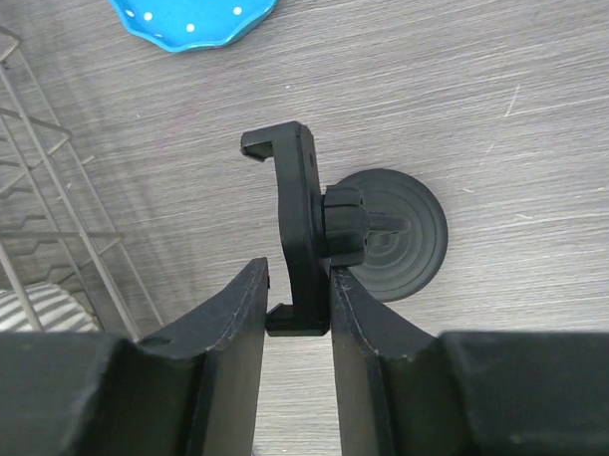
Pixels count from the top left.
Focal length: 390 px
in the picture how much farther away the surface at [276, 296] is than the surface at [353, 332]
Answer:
0.27 m
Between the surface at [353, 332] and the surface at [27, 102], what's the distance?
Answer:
0.48 m
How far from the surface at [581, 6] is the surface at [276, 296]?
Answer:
0.35 m
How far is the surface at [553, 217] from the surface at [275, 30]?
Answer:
0.29 m
